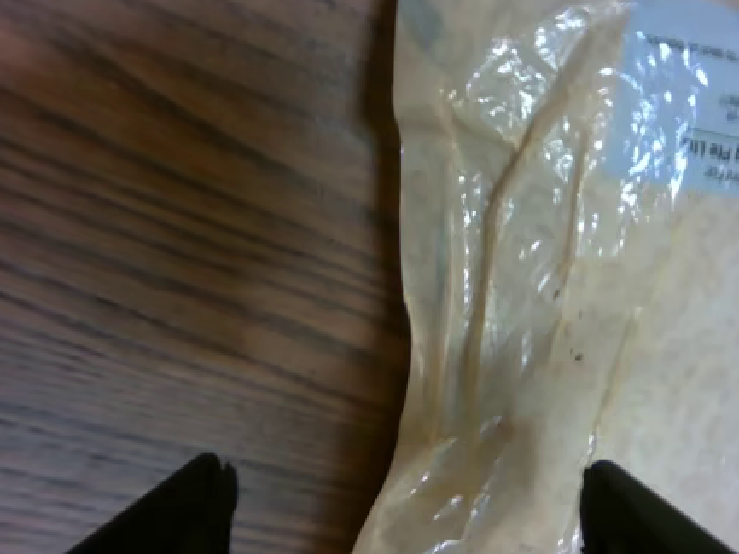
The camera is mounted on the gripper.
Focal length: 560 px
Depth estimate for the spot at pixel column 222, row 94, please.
Roughly 11.3 cm
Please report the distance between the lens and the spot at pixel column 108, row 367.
Roughly 12.0 cm
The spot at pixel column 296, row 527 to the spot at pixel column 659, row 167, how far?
Roughly 11.6 cm
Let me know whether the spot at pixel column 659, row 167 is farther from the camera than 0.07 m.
Yes
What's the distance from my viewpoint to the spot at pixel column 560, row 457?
Roughly 10.9 cm
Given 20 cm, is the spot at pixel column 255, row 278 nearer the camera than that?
Yes
